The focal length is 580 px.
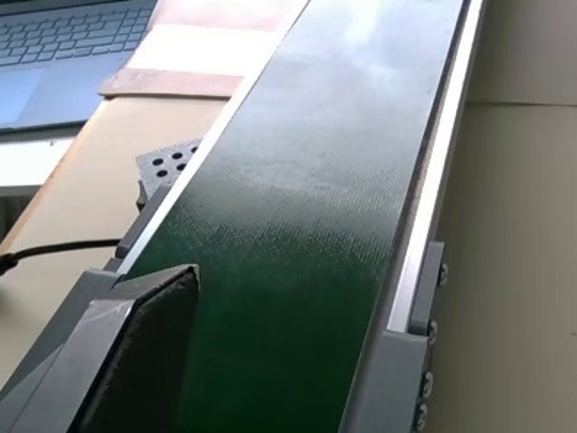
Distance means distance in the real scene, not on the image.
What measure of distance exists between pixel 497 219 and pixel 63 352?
0.239 meters

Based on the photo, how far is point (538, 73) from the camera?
0.355 metres

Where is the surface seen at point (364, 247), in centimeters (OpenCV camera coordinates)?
(2.6, 1.0, 19.1)

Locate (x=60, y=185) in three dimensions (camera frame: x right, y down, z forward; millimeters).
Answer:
(-131, -17, 347)

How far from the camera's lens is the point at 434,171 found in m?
0.211

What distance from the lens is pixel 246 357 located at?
167mm

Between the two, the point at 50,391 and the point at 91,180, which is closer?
the point at 50,391

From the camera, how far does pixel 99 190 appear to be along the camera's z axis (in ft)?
1.106

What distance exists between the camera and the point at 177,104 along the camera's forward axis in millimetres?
383

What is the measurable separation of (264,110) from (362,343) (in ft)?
0.424

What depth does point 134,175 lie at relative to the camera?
341 millimetres

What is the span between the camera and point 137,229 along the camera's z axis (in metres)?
0.217

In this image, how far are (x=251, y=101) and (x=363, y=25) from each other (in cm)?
8.0

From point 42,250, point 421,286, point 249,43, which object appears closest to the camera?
point 421,286

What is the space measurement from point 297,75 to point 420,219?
11.1cm

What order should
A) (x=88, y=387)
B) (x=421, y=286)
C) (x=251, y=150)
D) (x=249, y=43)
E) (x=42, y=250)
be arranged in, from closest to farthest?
(x=88, y=387), (x=421, y=286), (x=251, y=150), (x=42, y=250), (x=249, y=43)

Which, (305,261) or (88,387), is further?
(305,261)

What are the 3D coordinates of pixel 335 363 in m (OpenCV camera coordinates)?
(0.014, 0.042, 0.161)

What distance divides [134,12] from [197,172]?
0.496 m

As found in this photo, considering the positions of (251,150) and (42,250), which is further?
(42,250)

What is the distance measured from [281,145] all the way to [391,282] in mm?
85

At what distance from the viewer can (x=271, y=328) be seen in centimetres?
17.3

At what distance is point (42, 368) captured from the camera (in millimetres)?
69
